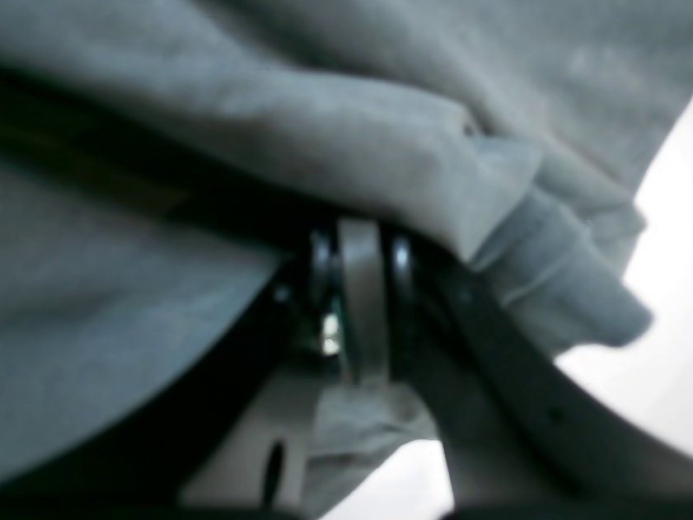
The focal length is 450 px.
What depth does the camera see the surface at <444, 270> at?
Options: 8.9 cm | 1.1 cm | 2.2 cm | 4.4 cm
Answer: 8.9 cm
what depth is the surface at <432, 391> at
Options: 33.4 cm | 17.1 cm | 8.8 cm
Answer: 8.8 cm
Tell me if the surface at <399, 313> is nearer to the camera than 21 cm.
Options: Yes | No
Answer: Yes
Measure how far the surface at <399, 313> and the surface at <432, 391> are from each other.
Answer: 1.7 cm
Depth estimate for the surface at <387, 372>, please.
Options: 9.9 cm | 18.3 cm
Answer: 9.9 cm
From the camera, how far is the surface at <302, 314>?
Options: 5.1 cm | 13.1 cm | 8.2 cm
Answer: 8.2 cm
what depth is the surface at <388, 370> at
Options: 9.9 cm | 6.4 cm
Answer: 9.9 cm
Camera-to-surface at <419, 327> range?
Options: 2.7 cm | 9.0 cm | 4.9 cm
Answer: 9.0 cm
